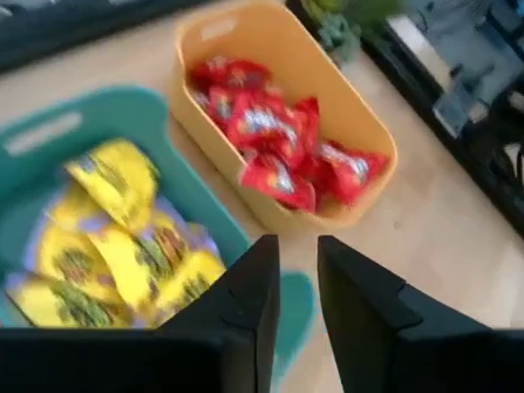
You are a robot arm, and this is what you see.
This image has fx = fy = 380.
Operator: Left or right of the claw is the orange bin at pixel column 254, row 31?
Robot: left
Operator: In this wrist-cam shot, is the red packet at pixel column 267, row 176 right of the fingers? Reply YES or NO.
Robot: NO
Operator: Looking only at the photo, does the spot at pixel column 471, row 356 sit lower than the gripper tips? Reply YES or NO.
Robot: YES
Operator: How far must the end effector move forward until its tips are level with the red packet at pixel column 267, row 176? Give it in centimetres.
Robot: 18.6
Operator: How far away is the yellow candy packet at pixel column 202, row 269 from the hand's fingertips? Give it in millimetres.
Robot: 168
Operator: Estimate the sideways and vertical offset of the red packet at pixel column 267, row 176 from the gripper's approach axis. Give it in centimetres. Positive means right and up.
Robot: (-1.2, -4.0)
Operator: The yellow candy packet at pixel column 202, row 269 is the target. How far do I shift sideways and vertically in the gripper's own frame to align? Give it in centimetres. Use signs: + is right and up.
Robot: (-5.7, -8.8)
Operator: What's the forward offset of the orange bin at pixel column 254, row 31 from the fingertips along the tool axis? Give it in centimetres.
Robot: 30.6
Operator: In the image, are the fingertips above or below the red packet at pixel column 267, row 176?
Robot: below
